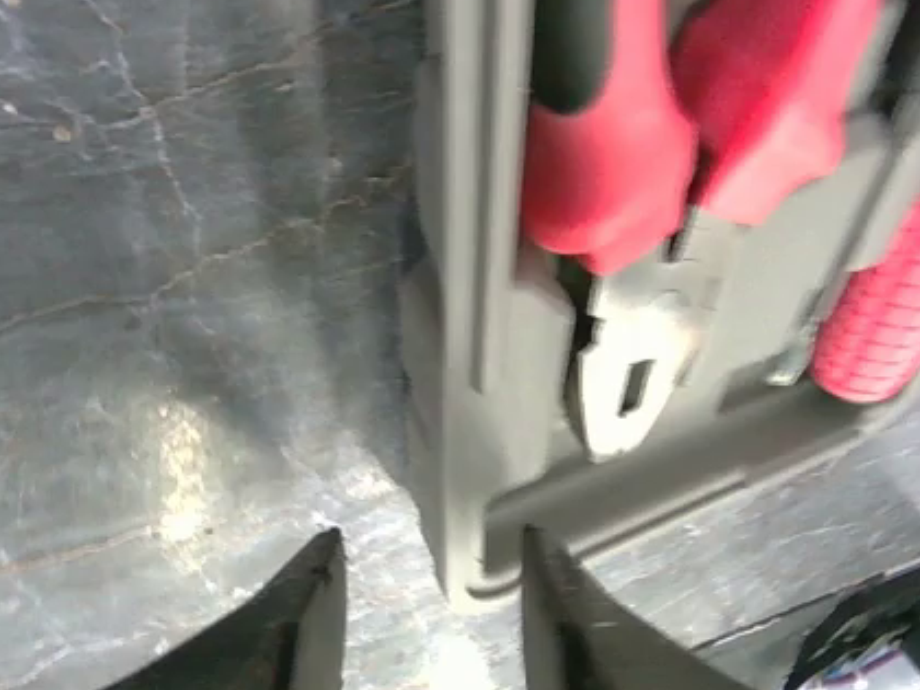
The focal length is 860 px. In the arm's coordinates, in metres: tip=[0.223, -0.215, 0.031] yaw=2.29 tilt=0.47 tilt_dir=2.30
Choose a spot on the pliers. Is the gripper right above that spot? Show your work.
Pliers: at (640, 340)
Spot straight below the gripper: (416, 529)
Error right in the image ~ 0.038 m
Error up in the image ~ 0.032 m
Image right, in the arm's axes = (cos(yaw), sin(yaw)) = (cos(2.29), sin(2.29)) = (-0.659, 0.752)
Image up, in the arm's axes = (-sin(yaw), cos(yaw)) = (-0.752, -0.659)
Move = error right * image right + error up * image up = 0.038 * (-0.659, 0.752) + 0.032 * (-0.752, -0.659) = (-0.049, 0.007) m
Goal = tip + move = (0.223, -0.215) + (-0.049, 0.007) = (0.174, -0.208) m
Length of the move = sqrt((-0.049)**2 + 0.007**2) = 0.049 m
Lined up (within 0.02 m)? 0.049 >= 0.02, so no
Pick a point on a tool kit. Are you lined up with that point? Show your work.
Tool kit: at (474, 307)
Spot straight below the gripper: (416, 529)
Error right in the image ~ 0.006 m
Error up in the image ~ 0.053 m
Image right, in the arm's axes = (cos(yaw), sin(yaw)) = (cos(2.29), sin(2.29)) = (-0.659, 0.752)
Image up, in the arm's axes = (-sin(yaw), cos(yaw)) = (-0.752, -0.659)
Move = error right * image right + error up * image up = 0.006 * (-0.659, 0.752) + 0.053 * (-0.752, -0.659) = (-0.044, -0.030) m
Goal = tip + move = (0.223, -0.215) + (-0.044, -0.030) = (0.179, -0.245) m
Length of the move = sqrt((-0.044)**2 + (-0.030)**2) = 0.053 m
Lined up (within 0.02 m)? 0.053 >= 0.02, so no
